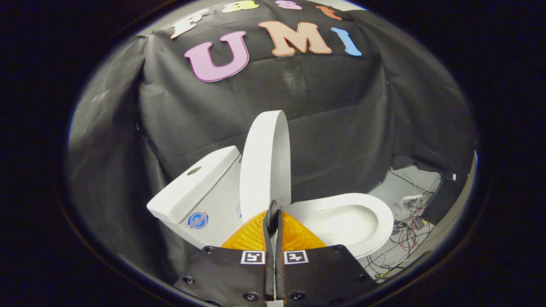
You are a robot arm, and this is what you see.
> How far is the tank located at column 194, row 183 to the point at column 329, row 250?
[A] 40 cm
[B] 11 cm
[C] 17 cm
[D] 26 cm
D
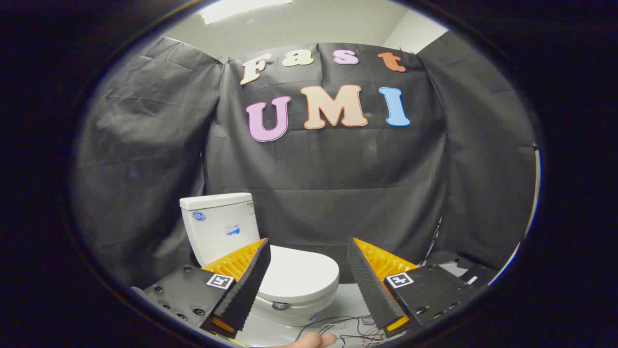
> How far is the point at column 213, row 153 to the tank located at column 219, row 224?
[A] 62 cm
[B] 17 cm
[C] 9 cm
[D] 32 cm
A
